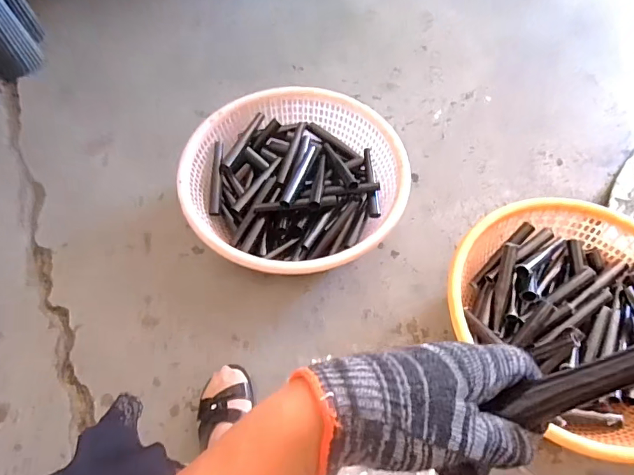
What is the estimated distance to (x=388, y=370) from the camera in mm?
214

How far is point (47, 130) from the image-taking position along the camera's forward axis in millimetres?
987

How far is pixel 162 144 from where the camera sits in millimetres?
980

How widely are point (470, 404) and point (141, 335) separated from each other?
2.218ft

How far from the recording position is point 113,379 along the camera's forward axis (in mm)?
725

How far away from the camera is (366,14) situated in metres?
1.224

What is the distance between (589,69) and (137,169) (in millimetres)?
1146

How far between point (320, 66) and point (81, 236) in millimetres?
677

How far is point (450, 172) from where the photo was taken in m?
0.951

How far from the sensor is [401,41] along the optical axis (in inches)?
46.03

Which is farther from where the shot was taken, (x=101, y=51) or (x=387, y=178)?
(x=101, y=51)

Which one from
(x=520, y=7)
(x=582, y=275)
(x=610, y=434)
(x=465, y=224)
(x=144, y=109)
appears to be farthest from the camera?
(x=520, y=7)

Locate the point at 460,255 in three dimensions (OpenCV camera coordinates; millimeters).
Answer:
(229, 30, 708)

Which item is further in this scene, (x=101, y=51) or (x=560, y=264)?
(x=101, y=51)

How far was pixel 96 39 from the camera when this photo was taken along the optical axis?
1120mm

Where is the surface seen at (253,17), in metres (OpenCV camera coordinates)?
(-0.176, -0.606, 1.239)

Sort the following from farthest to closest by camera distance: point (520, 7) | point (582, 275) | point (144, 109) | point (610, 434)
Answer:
point (520, 7)
point (144, 109)
point (582, 275)
point (610, 434)

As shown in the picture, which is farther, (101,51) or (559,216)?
(101,51)

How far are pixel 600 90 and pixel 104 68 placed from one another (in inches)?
47.62

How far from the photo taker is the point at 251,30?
3.933ft

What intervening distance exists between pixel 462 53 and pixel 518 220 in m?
0.594

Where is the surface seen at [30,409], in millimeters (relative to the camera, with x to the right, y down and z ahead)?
(-453, 271, 694)

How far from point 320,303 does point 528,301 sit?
34.9 centimetres
